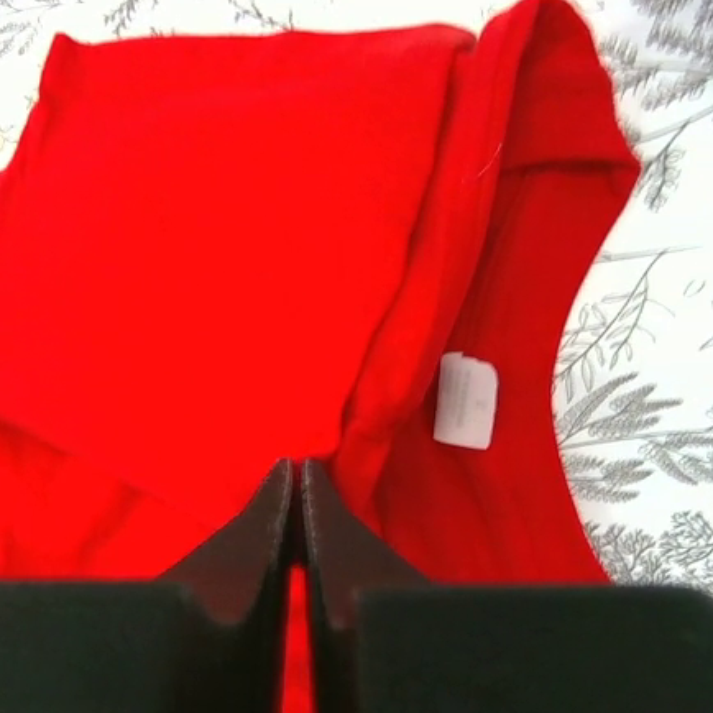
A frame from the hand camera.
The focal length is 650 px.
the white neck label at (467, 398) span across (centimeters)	1.7
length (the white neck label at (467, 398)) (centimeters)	2.7
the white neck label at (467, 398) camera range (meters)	0.192
